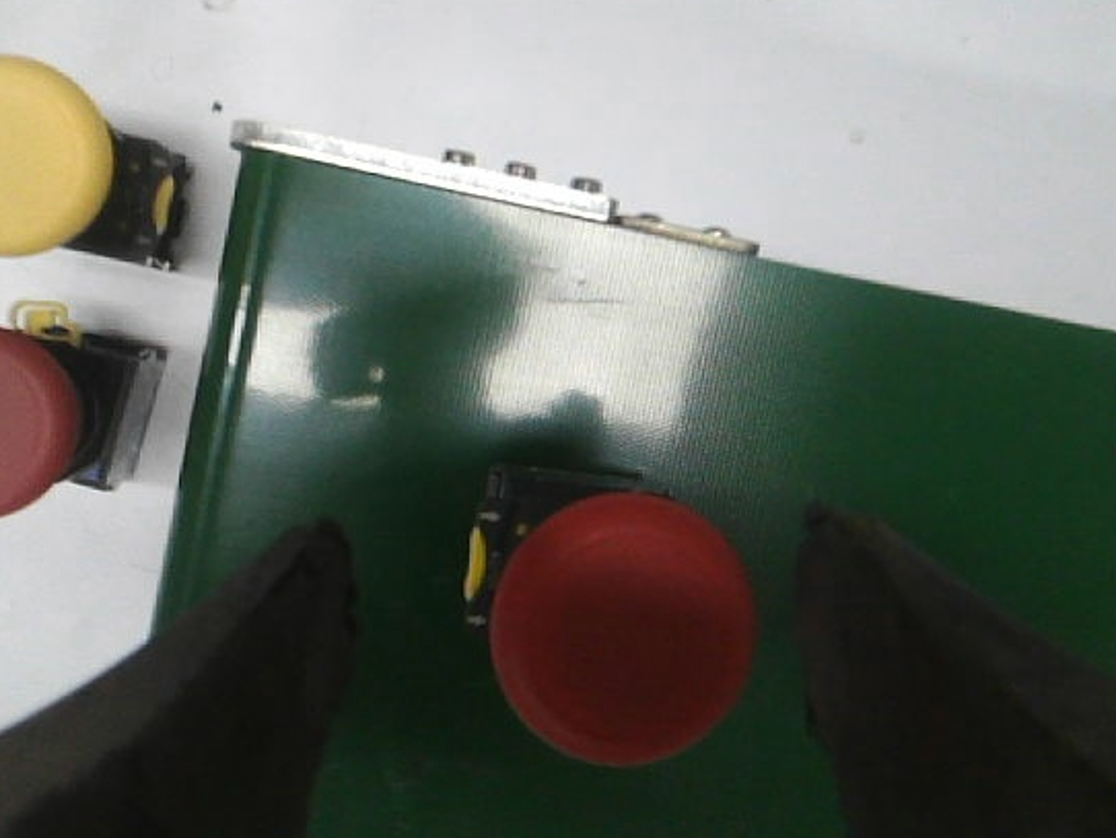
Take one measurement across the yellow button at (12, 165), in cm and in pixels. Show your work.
Real span ~ 3.7 cm
Opposite edges: (12, 58), (12, 254)
Apparent span = 254 - 58 = 196 px
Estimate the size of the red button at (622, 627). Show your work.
Real span ~ 3.8 cm
Opposite edges: (622, 495), (622, 764)
Apparent span = 764 - 495 = 269 px
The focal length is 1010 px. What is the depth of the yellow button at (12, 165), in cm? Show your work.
Distance = focal length * real span / apparent span = 1010 * 3.7 / 196 = 19.1 cm
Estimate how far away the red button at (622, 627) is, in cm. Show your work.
Distance = focal length * real span / apparent span = 1010 * 3.8 / 269 = 14.3 cm
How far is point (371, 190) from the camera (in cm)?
21.0
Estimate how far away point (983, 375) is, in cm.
22.8
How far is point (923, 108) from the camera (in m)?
0.294
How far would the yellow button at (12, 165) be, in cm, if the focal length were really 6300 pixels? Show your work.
Distance = focal length * real span / apparent span = 6300 * 3.7 / 196 = 118.9 cm
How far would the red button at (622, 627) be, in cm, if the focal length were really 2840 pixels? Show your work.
Distance = focal length * real span / apparent span = 2840 * 3.8 / 269 = 40.1 cm
